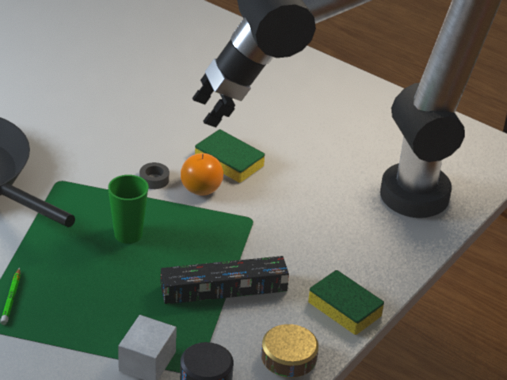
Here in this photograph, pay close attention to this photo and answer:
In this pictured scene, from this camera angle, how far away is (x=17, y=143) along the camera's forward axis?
231.5 cm

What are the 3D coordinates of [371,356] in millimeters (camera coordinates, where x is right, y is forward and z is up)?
(269, 3002, -382)

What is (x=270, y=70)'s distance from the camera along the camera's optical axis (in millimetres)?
2587

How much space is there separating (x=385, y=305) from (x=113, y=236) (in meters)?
0.464

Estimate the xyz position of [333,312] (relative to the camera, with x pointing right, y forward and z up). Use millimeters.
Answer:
(124, 2046, -191)

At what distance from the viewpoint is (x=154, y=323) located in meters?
1.950

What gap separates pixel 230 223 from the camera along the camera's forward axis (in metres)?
2.221

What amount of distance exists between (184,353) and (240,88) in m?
0.431

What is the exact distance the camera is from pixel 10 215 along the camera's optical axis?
2205mm

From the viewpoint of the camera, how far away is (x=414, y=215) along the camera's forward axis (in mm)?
2255

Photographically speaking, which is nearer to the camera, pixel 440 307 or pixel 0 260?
pixel 0 260

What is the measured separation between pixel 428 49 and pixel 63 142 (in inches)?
74.93

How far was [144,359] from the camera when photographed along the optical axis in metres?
1.907

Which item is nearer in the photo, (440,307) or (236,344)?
(236,344)

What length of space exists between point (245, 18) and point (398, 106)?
0.367 meters

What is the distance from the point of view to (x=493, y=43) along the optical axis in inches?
160.38

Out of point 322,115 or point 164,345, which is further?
point 322,115
